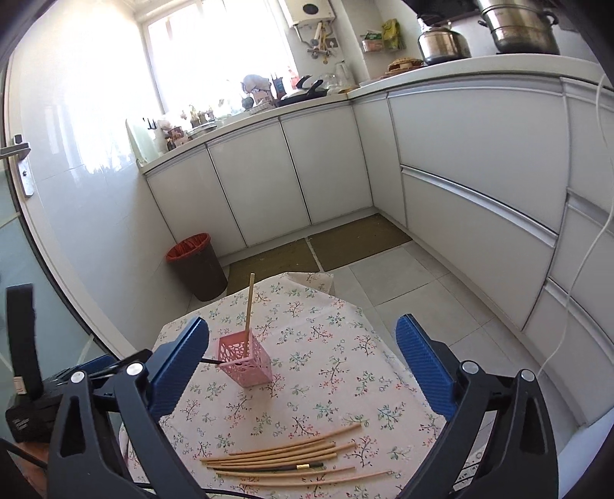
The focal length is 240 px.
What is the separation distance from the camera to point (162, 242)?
1.123 meters

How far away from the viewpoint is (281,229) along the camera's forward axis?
139.2 cm

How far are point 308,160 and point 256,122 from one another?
351 mm

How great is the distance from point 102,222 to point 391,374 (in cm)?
103.8

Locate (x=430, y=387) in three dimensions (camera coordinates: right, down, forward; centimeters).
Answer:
(4.9, 5.2, 7.1)

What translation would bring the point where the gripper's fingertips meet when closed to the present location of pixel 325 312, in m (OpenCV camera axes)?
(0.053, 0.103, 0.425)

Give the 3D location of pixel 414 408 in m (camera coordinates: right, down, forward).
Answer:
(0.183, 0.254, 0.298)

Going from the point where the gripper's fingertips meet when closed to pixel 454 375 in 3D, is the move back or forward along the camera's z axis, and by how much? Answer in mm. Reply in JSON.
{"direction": "back", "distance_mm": 66}

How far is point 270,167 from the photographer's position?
1196 millimetres

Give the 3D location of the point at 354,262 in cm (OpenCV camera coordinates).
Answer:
(25.0, 4.0, 113.2)

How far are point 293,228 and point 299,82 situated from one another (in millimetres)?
929

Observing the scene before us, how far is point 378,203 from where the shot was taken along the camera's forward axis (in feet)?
4.369

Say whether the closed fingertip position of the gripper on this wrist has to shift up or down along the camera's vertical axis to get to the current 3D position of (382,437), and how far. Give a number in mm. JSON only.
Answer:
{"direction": "down", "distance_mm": 252}

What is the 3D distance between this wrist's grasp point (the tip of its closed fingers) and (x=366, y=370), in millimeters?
340

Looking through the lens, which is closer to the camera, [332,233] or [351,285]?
[351,285]

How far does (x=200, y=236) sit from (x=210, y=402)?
0.996m

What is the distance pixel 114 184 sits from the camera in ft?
2.547

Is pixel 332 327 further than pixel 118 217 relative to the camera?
No

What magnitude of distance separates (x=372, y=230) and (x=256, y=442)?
121.8 cm

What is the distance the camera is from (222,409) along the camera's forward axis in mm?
387

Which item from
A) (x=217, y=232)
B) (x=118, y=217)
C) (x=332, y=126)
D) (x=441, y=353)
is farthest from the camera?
(x=217, y=232)

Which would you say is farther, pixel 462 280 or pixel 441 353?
pixel 462 280

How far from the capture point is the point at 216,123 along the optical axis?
56.48 inches

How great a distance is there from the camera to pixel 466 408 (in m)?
0.045

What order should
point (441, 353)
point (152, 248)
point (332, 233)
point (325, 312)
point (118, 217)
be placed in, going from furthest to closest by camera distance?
point (332, 233)
point (152, 248)
point (118, 217)
point (325, 312)
point (441, 353)

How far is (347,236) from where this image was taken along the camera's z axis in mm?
1347

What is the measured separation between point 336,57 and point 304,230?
4.557 feet
